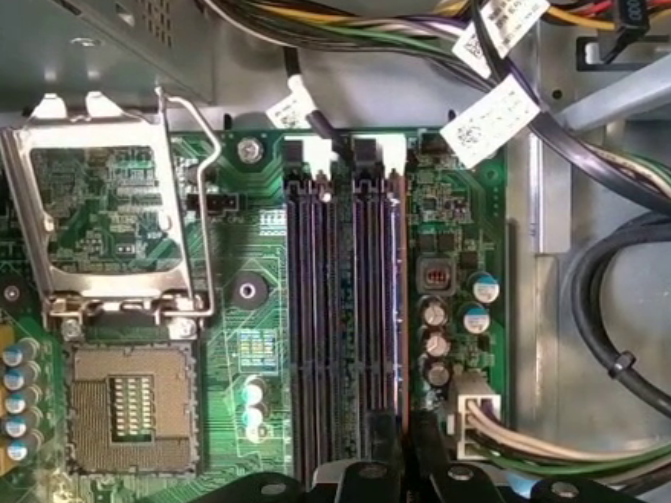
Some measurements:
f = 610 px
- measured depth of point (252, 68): 194 mm
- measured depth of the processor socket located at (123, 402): 194 mm
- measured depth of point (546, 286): 194 mm
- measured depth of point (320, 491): 113 mm
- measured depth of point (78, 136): 166 mm
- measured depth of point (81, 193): 190 mm
